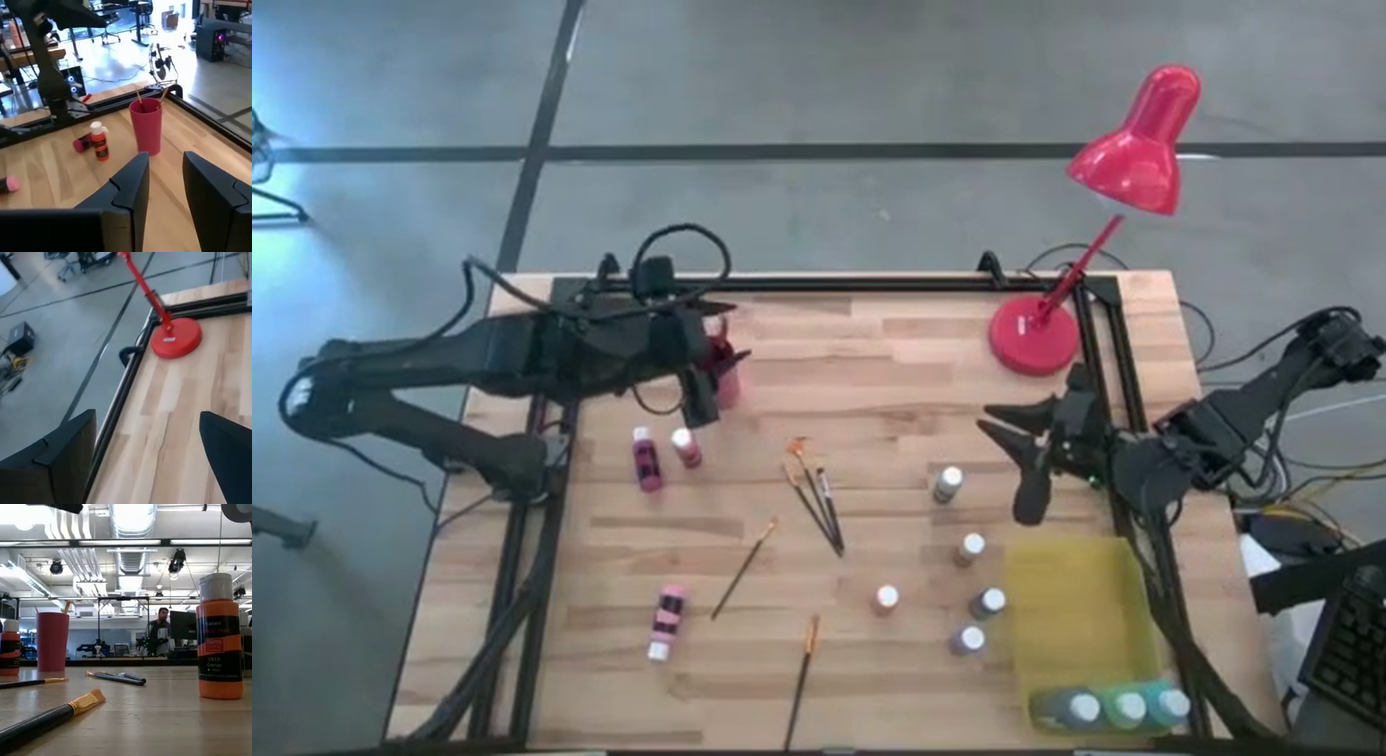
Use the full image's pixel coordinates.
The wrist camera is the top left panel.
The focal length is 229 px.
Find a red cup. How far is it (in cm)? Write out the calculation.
Pixel: (147, 126)
Edges: (143, 98), (154, 155)
Size in pixels = √((154 − 143)² + (155 − 98)²) = 58 px
Real size ≈ 14.5 cm
Distance from the camera = focal length × real size ÷ size in pixels = 229 × 14.5 ÷ 58 = 57.2 cm
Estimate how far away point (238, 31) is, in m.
3.368
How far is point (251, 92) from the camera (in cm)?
273.9
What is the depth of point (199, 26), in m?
3.703
